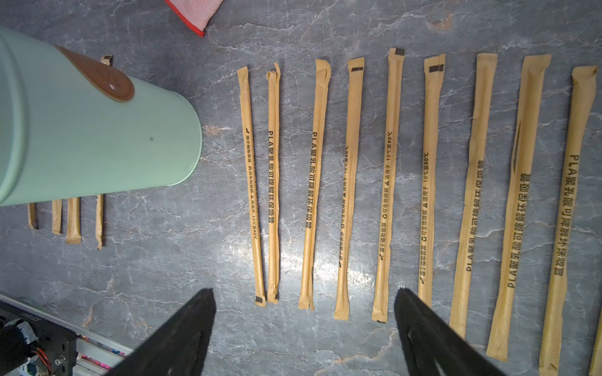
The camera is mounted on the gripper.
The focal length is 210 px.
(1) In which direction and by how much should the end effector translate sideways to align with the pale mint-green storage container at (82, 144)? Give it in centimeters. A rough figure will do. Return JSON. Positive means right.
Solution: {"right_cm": -14}
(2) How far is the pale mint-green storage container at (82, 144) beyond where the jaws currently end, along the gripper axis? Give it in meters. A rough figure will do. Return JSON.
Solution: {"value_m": 0.07}
